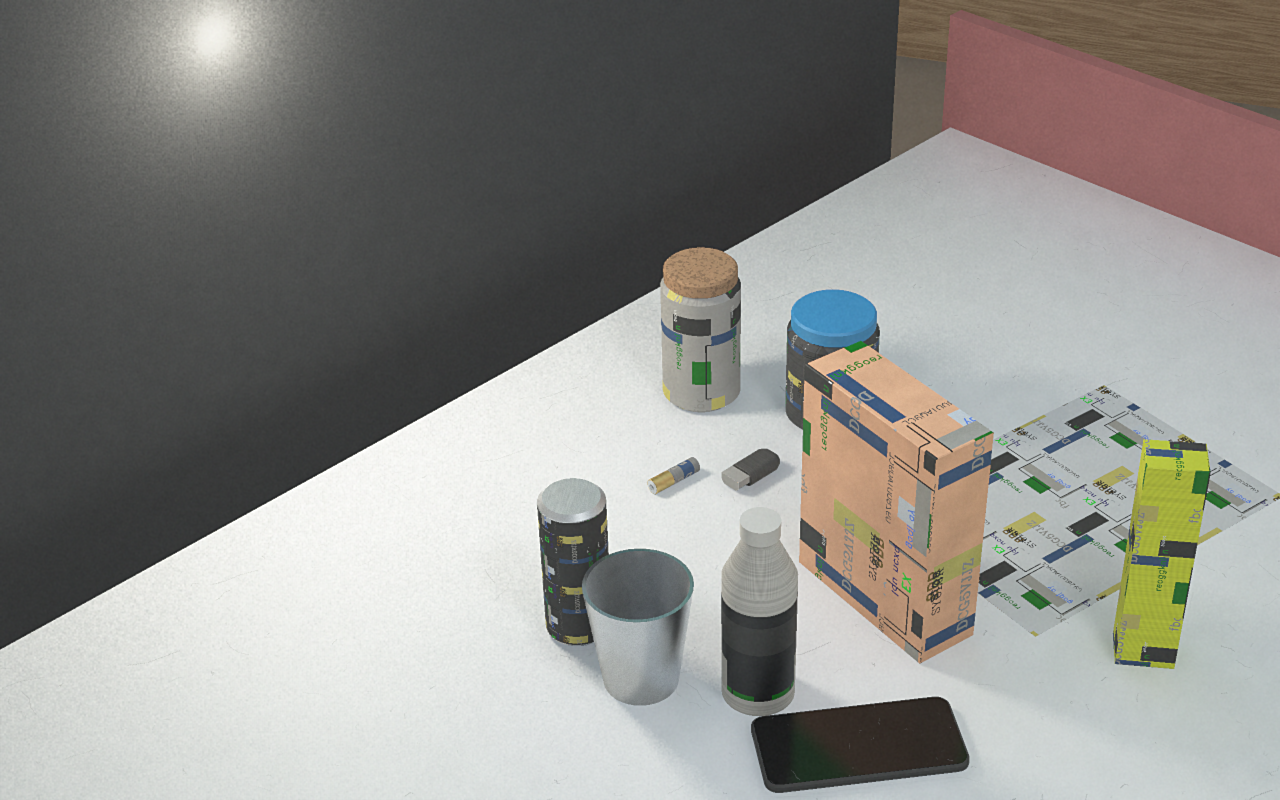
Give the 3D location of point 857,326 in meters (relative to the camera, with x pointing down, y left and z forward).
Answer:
(-0.064, -0.191, 1.676)

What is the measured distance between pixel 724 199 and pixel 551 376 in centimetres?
41.0

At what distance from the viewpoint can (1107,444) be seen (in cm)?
171.5

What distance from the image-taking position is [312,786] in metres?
1.40

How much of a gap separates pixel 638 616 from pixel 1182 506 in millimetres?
418

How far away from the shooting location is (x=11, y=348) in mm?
1544

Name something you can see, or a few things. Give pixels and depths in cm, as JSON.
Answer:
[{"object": "plug", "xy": [751, 469], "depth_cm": 167.3}, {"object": "bottle", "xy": [759, 618], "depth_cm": 139.2}]

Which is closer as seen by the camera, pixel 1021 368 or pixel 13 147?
pixel 13 147

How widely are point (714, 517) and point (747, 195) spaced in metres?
0.62

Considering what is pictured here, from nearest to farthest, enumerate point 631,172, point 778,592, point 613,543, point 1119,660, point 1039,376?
point 778,592
point 1119,660
point 613,543
point 1039,376
point 631,172

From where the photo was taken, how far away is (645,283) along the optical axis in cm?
209.5

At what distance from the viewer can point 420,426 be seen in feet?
5.79

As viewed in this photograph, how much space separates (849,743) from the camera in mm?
1412

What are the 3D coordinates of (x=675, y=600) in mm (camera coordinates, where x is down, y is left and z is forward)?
(154, -27, 1465)

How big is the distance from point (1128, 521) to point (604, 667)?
48.6cm

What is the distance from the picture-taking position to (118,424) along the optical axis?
165.3cm

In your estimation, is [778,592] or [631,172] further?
[631,172]

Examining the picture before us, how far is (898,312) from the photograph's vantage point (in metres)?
1.90
